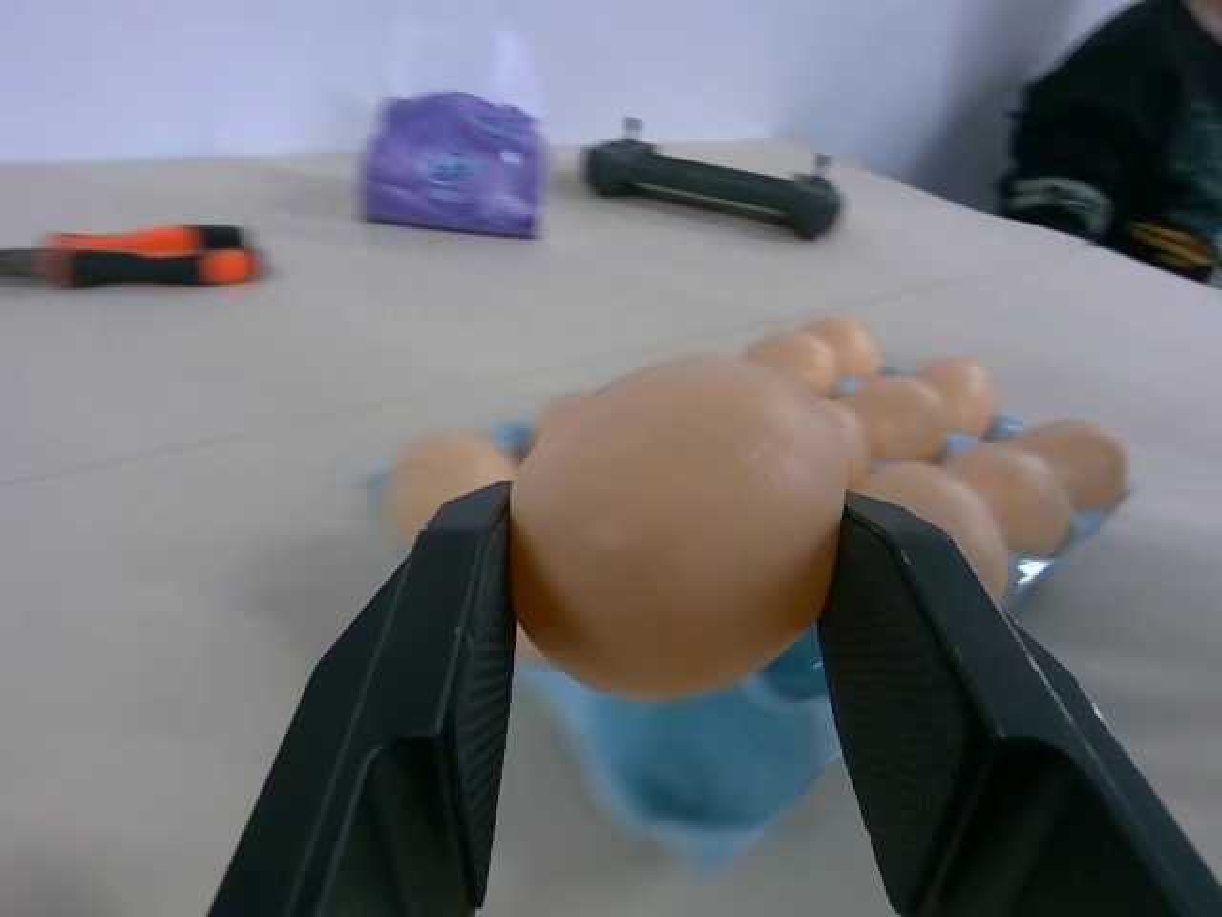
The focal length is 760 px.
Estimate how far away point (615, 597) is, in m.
0.08
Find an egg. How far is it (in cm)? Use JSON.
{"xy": [676, 511], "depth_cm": 8.4}
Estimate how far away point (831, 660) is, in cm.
9.2
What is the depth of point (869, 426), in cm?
25.2
